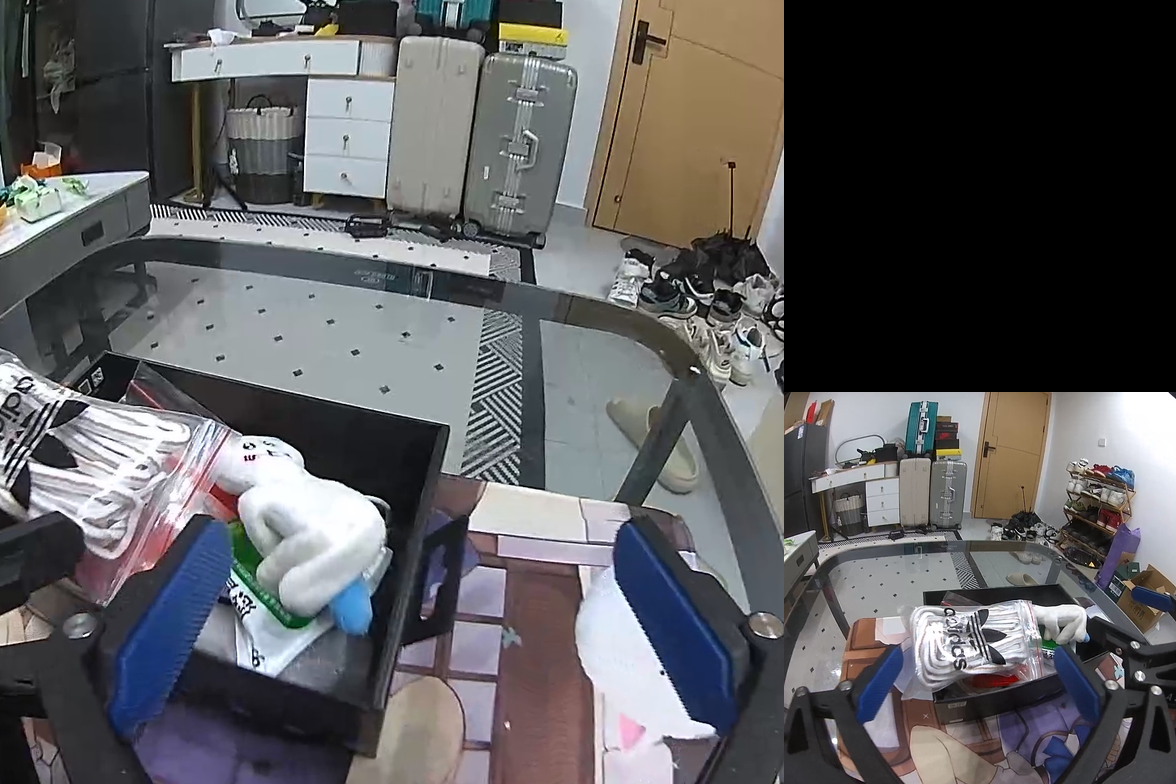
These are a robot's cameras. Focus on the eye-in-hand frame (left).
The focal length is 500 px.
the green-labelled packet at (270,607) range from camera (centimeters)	15.6
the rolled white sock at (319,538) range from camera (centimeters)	13.8
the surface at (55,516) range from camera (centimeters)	10.7
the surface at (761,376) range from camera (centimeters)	120.2
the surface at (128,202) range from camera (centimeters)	110.6
